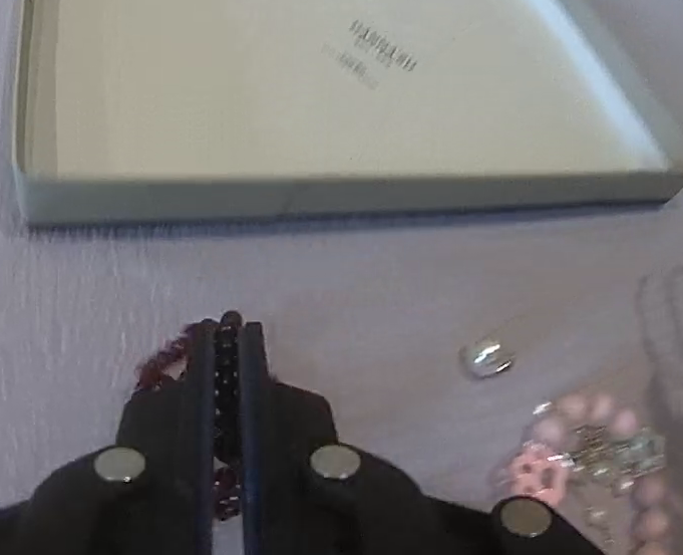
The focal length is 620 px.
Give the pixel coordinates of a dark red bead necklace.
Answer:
(173, 355)

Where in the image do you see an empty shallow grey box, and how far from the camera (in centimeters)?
[278,200], 18.7 centimeters

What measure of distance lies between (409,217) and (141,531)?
17.2 centimetres

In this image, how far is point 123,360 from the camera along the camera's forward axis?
0.530 feet

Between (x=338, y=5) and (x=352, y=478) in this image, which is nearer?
(x=352, y=478)

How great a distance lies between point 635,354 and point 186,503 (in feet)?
0.696

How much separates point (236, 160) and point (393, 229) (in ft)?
0.198

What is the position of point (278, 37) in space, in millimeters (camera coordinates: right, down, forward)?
(-25, -102, 249)

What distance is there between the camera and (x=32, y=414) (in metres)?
0.145

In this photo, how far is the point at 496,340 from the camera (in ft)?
0.647

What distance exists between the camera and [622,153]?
0.970ft

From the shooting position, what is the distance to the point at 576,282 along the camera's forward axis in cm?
23.8

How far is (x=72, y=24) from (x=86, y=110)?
5.0cm

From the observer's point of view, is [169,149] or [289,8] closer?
[169,149]

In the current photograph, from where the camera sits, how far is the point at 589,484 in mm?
194

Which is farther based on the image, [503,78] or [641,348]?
[503,78]

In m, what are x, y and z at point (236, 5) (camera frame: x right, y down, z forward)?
(-0.044, -0.120, 0.251)

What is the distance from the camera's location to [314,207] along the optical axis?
19.7 cm

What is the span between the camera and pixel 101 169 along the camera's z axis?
187mm
